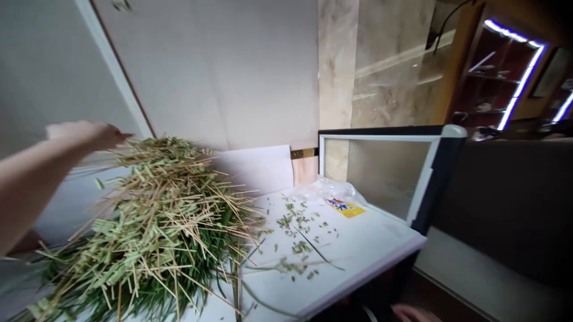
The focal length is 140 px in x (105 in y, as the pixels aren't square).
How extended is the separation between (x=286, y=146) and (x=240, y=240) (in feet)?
1.931

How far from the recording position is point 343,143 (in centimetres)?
71.1

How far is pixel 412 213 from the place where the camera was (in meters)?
0.493

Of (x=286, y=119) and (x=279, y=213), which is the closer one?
(x=279, y=213)

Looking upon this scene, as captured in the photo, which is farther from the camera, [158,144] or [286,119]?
[286,119]

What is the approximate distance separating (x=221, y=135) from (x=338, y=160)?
0.629 metres

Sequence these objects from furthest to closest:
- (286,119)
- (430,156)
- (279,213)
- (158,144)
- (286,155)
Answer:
(286,155) → (286,119) → (279,213) → (158,144) → (430,156)

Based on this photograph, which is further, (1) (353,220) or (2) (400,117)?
(2) (400,117)

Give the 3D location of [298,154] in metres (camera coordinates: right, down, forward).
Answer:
(0.106, -0.069, 0.857)

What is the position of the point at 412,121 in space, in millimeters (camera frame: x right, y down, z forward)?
(1051, -439, 1137)

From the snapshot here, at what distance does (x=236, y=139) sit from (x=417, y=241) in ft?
2.796

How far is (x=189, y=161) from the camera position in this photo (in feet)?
1.490

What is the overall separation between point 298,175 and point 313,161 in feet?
0.493

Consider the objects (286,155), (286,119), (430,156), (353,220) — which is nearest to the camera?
(430,156)

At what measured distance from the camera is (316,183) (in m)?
0.749

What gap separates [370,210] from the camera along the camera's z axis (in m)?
0.607

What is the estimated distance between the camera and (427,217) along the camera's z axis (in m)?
0.458

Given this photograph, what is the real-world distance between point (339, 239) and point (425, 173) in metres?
0.380

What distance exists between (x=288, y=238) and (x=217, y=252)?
22.4cm

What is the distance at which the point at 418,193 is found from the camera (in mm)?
455

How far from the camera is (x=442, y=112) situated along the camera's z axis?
1187mm

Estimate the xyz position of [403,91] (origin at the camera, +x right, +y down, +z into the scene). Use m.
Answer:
(0.604, -0.471, 0.699)

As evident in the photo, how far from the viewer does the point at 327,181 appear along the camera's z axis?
74.3cm
